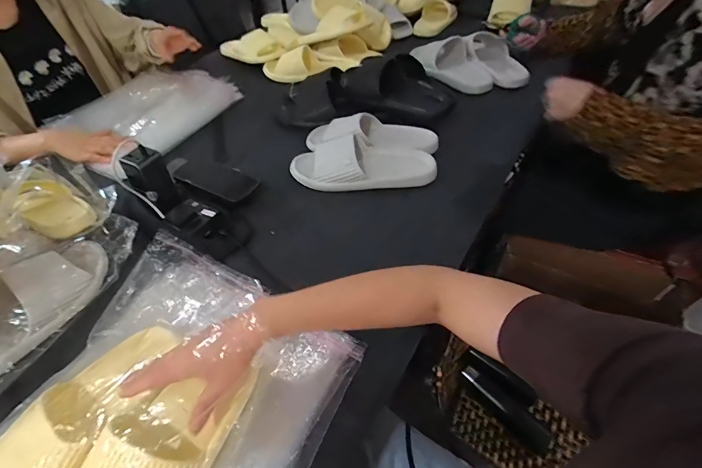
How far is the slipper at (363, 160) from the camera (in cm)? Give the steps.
Edges: (289, 167), (435, 159)
Actual size parallel to the image plane ≈ 26.8 cm
Size in the image = √((435 − 289)² + (167 − 159)²) = 146 px
Focal length ≈ 380 px
Distance = focal length × actual size ÷ size in the image = 380 × 26.8 ÷ 146 = 69.8 cm
